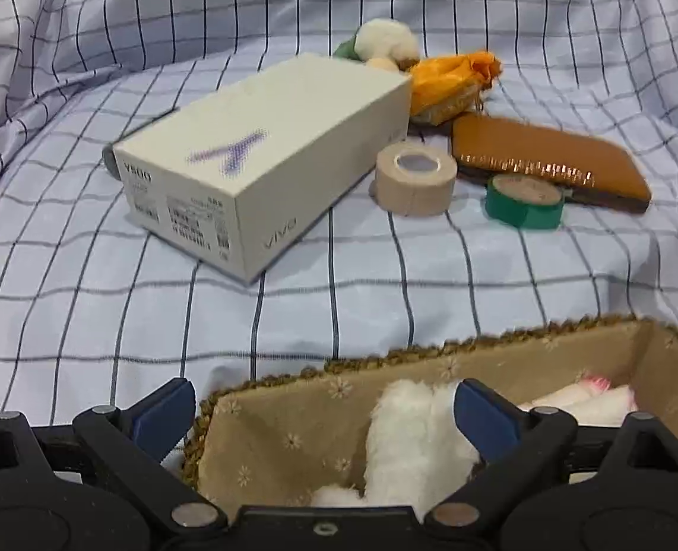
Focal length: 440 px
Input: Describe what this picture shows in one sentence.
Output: A gripper reaches over a basket holding fluffy white items, with a white box, rolls of tape, a brown case and an orange package lying on a checked cloth behind it.
Input: distance between the point at pixel x=412, y=446 and pixel x=240, y=198?
Output: 12.1 centimetres
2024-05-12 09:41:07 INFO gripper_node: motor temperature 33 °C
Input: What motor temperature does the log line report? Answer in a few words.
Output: 33 °C
Input: Is the separation between pixel x=314, y=295 and the camera under 11 centimetres?
Output: nope
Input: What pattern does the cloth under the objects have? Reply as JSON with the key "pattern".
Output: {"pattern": "dark grid lines"}
Input: How far into the scene is the point at pixel x=412, y=446, counting from the camera?
Output: 16.1 centimetres
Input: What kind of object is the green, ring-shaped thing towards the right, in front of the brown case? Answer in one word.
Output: Tape
